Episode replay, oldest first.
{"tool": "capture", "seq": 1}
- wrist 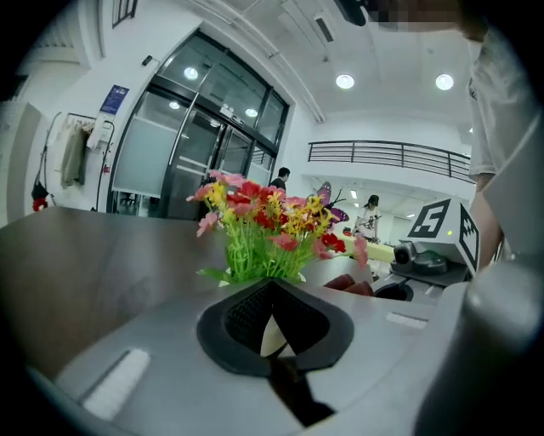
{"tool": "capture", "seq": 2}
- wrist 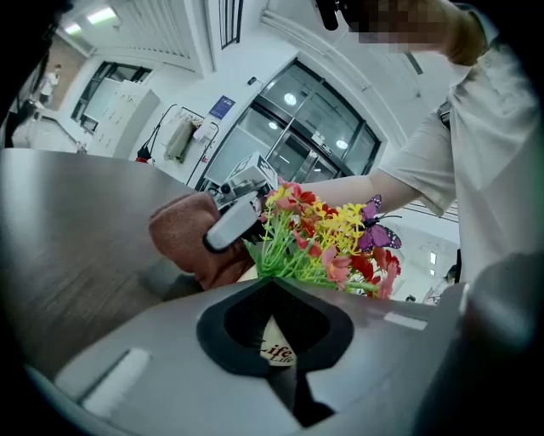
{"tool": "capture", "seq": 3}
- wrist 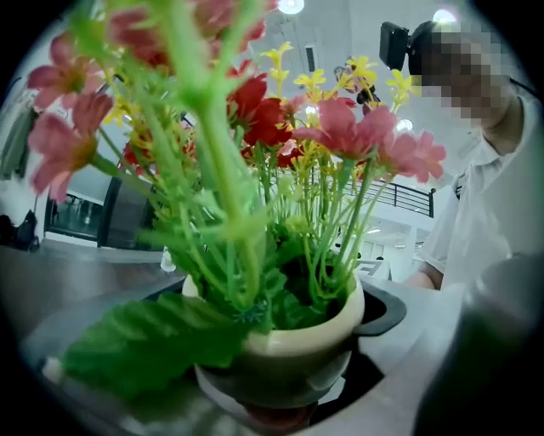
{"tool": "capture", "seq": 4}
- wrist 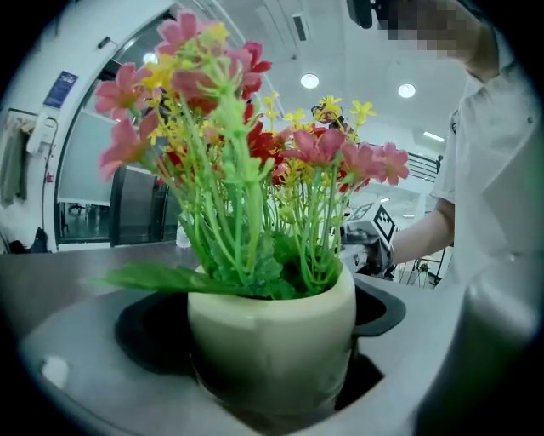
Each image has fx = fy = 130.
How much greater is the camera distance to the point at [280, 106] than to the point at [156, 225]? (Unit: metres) About 1.79 m.
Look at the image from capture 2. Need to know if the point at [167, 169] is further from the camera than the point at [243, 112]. no
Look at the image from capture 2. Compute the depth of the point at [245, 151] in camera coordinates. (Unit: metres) About 2.33 m from the camera.
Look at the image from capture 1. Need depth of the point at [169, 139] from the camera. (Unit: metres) 1.64 m.
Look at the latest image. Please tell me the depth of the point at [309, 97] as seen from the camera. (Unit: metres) The point at [309, 97] sits about 3.27 m away.
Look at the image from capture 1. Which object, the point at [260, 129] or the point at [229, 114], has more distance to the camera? That's the point at [260, 129].
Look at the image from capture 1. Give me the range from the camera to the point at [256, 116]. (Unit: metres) The point at [256, 116] sits about 2.80 m away.
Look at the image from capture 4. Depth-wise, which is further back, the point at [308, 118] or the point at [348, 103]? The point at [308, 118], I'd say.
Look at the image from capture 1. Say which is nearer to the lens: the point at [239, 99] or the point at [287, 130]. It looks like the point at [239, 99] is nearer.
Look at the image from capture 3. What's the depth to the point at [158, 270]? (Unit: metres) 0.45 m.
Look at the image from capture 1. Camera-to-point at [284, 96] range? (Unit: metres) I'd say 3.05 m.
